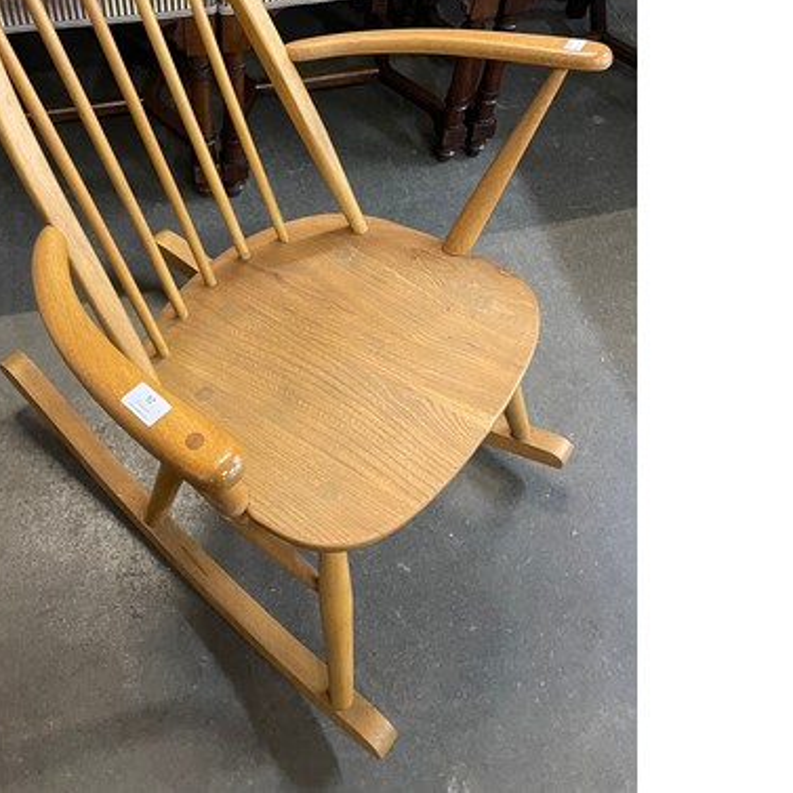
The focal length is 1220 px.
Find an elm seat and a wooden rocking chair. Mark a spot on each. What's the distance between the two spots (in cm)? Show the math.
Elm seat: pixel (377, 375), depth: about 125.7 cm
Wooden rocking chair: pixel (261, 318), depth: about 132.2 cm
Gap across the image: about 13.2 cm
Depth gap = 132.2 - 125.7 = 6.5 cm
Straight-line distance = sqrt(gap across the image^2 + depth gap^2) = sqrt(13.2^2 + 6.5^2) = 14.7 cm
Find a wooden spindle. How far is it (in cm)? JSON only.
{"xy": [114, 62], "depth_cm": 125.7}
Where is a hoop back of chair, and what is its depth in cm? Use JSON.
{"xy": [5, 66], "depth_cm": 115.9}
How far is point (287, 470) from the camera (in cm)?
118.7
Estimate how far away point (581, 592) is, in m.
1.539
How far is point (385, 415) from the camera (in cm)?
122.2
